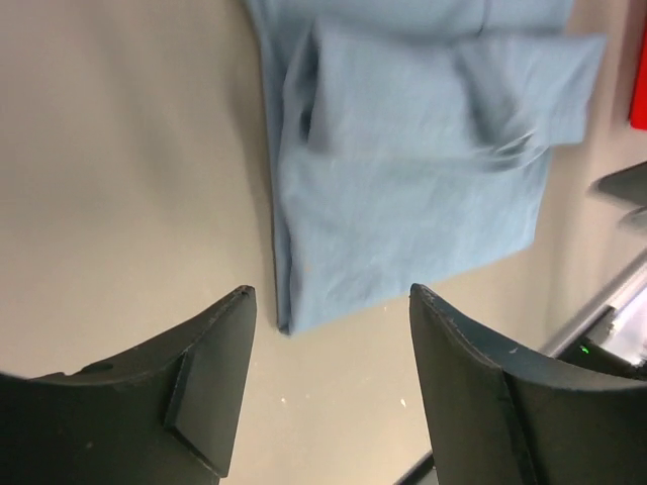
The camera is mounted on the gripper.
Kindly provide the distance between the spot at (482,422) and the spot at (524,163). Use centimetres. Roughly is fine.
22 cm
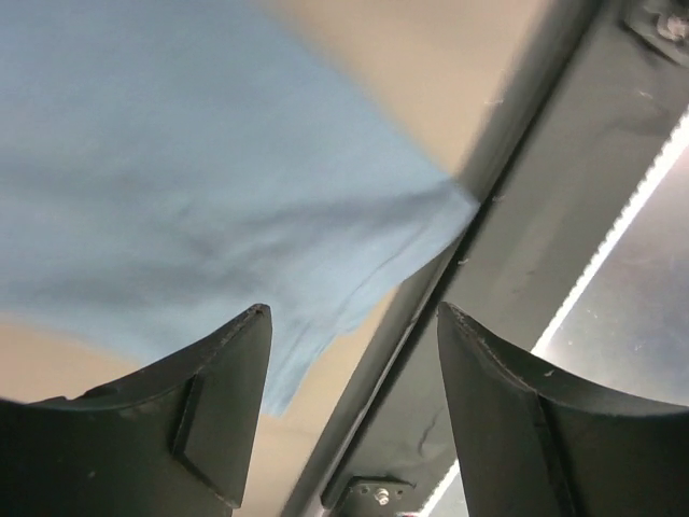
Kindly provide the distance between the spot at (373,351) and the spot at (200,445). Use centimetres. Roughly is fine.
26 cm
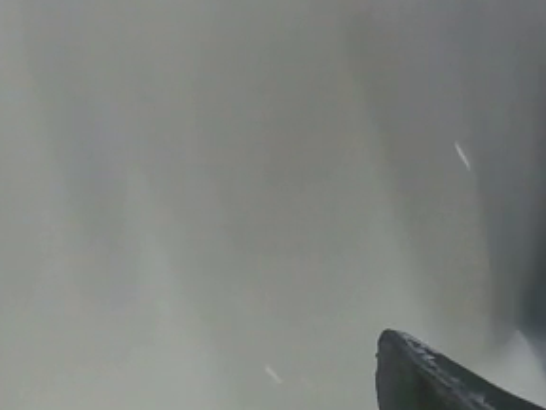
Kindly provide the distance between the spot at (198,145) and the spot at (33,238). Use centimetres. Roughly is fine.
9 cm
